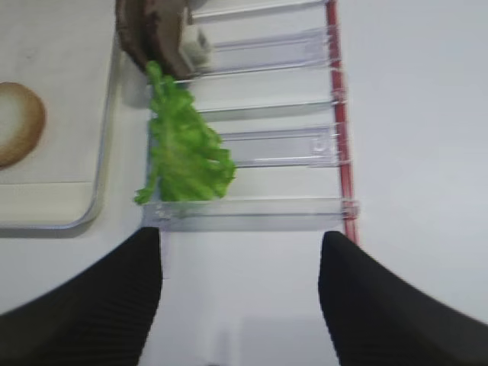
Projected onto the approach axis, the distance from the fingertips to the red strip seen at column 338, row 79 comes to 24.9 centimetres.
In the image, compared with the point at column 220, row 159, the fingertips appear lower.
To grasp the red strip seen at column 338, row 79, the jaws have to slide right.
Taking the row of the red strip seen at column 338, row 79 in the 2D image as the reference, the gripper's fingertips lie below it.
